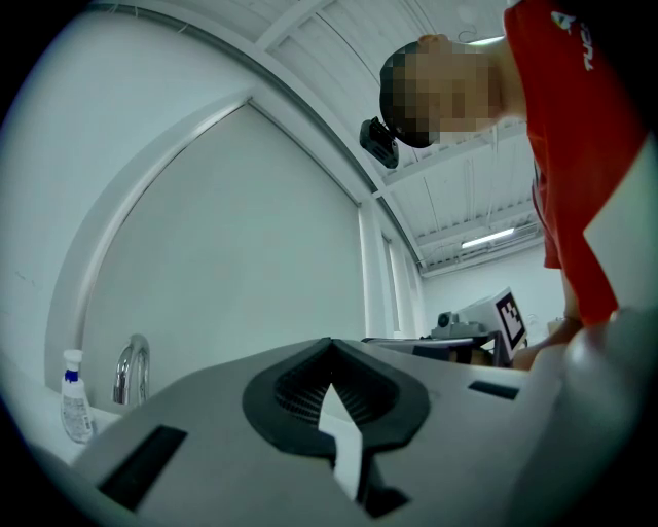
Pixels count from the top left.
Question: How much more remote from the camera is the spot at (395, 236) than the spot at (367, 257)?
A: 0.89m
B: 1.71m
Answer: A: 0.89m

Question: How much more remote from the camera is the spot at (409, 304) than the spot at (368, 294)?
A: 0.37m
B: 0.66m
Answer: B: 0.66m

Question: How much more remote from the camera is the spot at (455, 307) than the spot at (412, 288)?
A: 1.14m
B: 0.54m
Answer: B: 0.54m

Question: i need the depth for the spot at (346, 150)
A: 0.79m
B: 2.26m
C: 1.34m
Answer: C: 1.34m

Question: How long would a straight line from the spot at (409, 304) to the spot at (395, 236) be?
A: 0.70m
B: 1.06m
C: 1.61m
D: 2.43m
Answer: B: 1.06m

